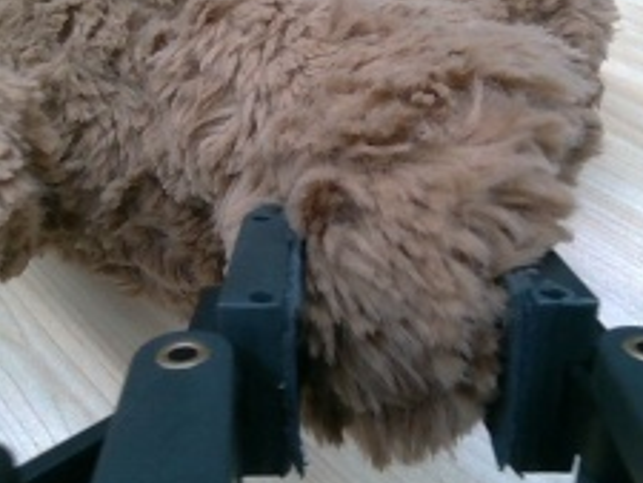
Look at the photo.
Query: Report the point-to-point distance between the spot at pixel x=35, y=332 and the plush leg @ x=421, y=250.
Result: 18.2cm
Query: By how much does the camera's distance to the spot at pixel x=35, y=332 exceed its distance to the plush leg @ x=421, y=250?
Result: 13.8cm
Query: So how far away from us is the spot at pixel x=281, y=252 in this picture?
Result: 8.6cm
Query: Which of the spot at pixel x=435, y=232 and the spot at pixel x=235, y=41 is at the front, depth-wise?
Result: the spot at pixel x=435, y=232
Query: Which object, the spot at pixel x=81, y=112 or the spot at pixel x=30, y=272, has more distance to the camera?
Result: the spot at pixel x=30, y=272
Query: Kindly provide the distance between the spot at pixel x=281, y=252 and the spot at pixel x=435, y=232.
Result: 2.1cm
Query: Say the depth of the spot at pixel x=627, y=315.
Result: 20.9cm
